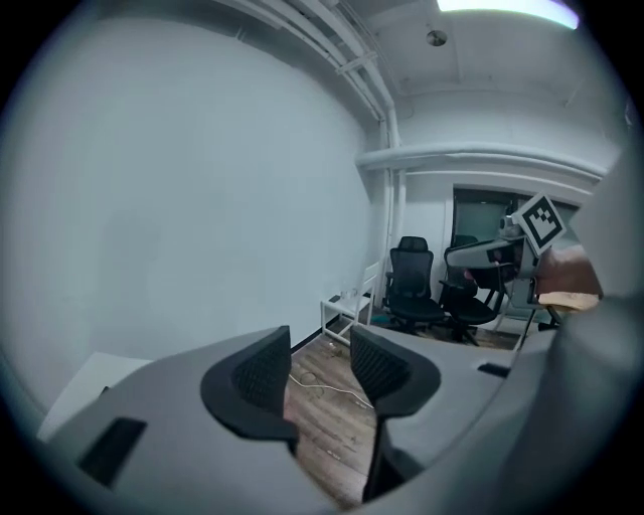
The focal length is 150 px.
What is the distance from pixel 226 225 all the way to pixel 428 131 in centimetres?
251.2

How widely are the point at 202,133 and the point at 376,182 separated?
87.29 inches

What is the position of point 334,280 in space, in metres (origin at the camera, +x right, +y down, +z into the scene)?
(0.151, 0.293, 1.722)

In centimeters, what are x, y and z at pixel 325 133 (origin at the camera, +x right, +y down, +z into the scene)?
(4.1, -121.2, 127.4)

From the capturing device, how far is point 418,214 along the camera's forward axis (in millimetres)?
1881

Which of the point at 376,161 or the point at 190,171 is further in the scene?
the point at 376,161

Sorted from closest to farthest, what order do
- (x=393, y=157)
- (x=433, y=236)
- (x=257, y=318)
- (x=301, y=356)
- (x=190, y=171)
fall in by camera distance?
(x=190, y=171), (x=257, y=318), (x=301, y=356), (x=393, y=157), (x=433, y=236)

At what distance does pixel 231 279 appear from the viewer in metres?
0.849

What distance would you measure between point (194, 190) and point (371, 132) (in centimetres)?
248.2

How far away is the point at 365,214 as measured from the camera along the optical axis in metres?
2.144

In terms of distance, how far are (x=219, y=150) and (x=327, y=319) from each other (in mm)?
1844

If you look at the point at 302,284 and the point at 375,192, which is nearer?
the point at 302,284

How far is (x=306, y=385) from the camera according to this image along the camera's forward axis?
0.989 m

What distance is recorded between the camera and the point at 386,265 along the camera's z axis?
2072mm

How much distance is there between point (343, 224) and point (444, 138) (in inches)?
69.60

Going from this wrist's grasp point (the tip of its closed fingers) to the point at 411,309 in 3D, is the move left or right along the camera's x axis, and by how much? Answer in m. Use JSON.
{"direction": "right", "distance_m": 0.841}

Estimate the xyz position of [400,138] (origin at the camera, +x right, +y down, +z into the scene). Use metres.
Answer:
(1.097, -1.610, 1.648)

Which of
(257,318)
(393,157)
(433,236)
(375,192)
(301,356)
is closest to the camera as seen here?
(257,318)

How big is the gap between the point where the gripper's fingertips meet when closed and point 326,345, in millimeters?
1631

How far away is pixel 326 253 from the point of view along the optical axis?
1.537m

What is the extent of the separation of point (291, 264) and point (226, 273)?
50.1cm

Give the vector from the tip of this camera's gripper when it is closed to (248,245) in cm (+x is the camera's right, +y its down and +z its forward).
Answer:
(-47.3, -10.9, 79.7)

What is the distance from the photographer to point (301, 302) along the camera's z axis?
1.347 m

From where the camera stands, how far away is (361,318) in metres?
1.940

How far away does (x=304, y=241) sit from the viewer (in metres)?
1.282

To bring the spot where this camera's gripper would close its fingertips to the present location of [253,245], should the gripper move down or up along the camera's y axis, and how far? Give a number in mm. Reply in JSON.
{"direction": "up", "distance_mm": 111}

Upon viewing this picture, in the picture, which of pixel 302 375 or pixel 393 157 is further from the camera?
pixel 393 157
